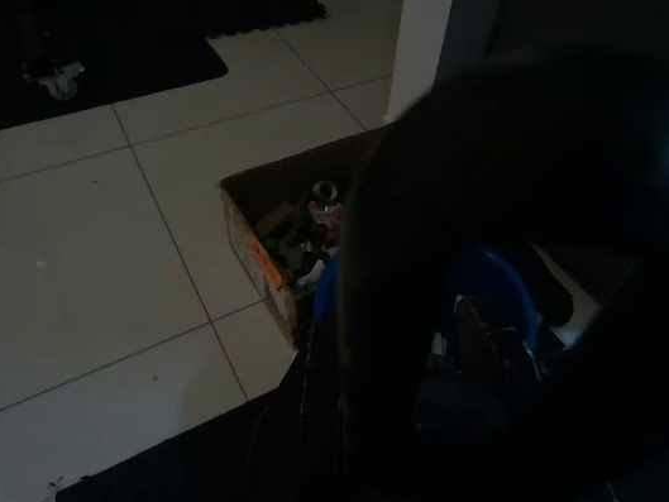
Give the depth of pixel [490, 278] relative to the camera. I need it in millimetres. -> 715
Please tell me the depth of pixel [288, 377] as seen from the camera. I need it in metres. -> 0.095
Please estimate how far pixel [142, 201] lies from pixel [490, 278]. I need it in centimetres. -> 75.1
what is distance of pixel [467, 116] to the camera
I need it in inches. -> 2.5
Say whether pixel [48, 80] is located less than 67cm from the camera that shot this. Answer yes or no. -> No
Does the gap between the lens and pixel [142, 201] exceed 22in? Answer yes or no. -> Yes
